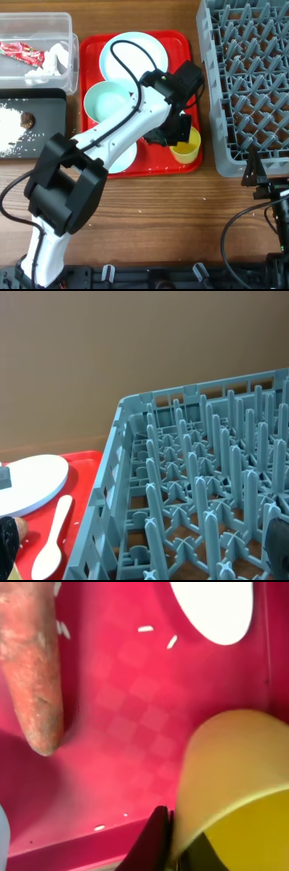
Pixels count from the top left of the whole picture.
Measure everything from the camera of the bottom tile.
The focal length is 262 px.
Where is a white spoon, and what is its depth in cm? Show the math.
Location: (211, 611)
Opposite edges: (185, 613), (251, 613)
Span in pixels = 251 - 185 = 66 px
Actual span ~ 2.8 cm
Depth = focal length * actual span / span in pixels = 262 * 2.8 / 66 = 11.1 cm
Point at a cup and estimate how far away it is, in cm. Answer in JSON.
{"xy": [280, 799], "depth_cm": 12.5}
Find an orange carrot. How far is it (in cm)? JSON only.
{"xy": [26, 662], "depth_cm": 9.6}
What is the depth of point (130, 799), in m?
0.157
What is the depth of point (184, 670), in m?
0.127
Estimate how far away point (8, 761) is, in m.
0.134
